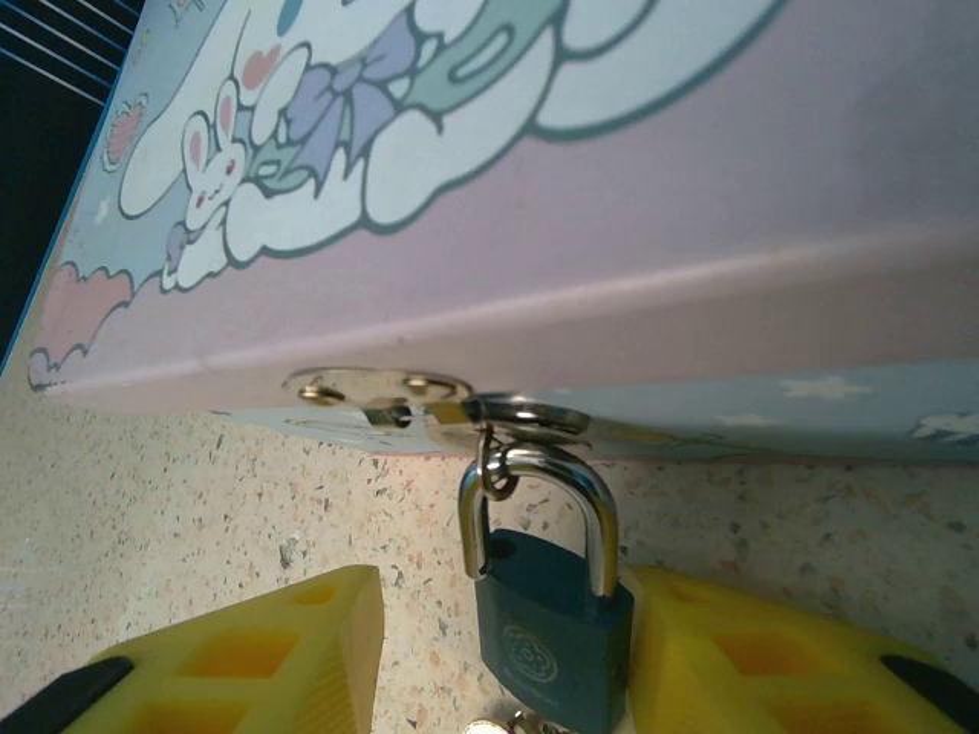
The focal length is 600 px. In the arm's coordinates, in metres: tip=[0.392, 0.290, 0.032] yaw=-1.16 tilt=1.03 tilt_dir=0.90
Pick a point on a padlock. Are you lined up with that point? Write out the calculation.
Padlock: at (551, 635)
Going straight down, the gripper lands at: (500, 595)
Error right in the picture ≈ 0.012 m
Error up in the picture ≈ -0.005 m
Picture right, in the arm's axes = (cos(yaw), sin(yaw)) = (cos(-1.16), sin(-1.16)) = (0.399, -0.917)
Picture up, in the arm's axes = (-sin(yaw), cos(yaw)) = (0.917, 0.399)
Move = error right × picture right + error up × picture up = 0.012 × (0.399, -0.917) + (-0.005) × (0.917, 0.399) = (0.000, -0.013) m
Goal = tip + move = (0.392, 0.290) + (0.000, -0.013) = (0.392, 0.277) m
Length of the move = √(0.000² + (-0.013)²) = 0.013 m
Lined up (within 0.02 m)? 0.013 < 0.02, so yes
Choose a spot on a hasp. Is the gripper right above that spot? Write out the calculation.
Hasp: at (383, 395)
Going straight down, the gripper lands at: (500, 595)
Error right in the picture ≈ 0.017 m, ignoring height (the point only appears left of the landing spot because of the viewpoint)
Error up in the picture ≈ 0.017 m
Picture right, in the arm's axes = (cos(yaw), sin(yaw)) = (cos(-1.16), sin(-1.16)) = (0.399, -0.917)
Picture up, in the arm's axes = (-sin(yaw), cos(yaw)) = (0.917, 0.399)
Move = error right × picture right + error up × picture up = 0.017 × (0.399, -0.917) + 0.017 × (0.917, 0.399) = (0.022, -0.009) m
Goal = tip + move = (0.392, 0.290) + (0.022, -0.009) = (0.414, 0.281) m
Length of the move = √(0.022² + (-0.009)²) = 0.024 m
Lined up (within 0.02 m)? 0.024 ≥ 0.02, so no
